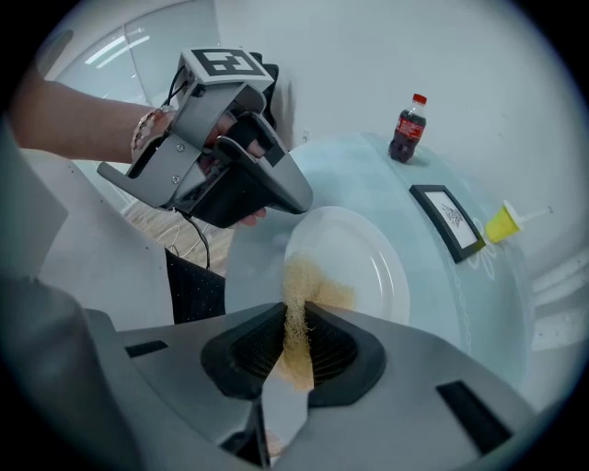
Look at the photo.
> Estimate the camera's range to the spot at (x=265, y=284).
14.5 centimeters
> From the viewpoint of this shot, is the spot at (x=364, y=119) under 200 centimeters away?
yes
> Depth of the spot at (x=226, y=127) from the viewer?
8.8 centimeters
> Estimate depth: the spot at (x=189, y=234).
104.8 centimeters
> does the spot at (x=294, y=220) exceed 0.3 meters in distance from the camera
no
